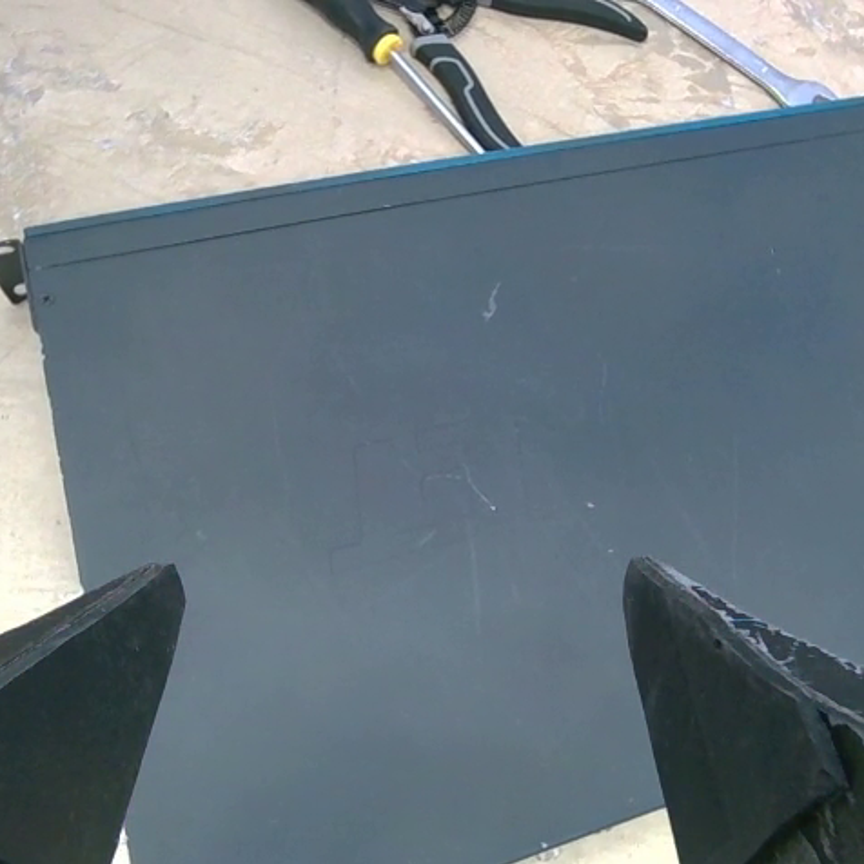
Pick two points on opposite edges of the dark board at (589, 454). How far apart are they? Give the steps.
Real span ≈ 28.9 cm
Edge pixels: (533, 150), (654, 807)
Span in the image = √((654 - 533)² + (807 - 150)²) = 668 px
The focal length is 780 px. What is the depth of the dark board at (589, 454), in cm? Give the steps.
Depth = focal length × real span / span in the image = 780 × 28.9 / 668 = 33.7 cm
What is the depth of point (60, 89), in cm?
38.8
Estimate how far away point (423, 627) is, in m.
0.30
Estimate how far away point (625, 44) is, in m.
0.45
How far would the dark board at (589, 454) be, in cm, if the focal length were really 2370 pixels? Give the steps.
Depth = focal length × real span / span in the image = 2370 × 28.9 / 668 = 102.5 cm
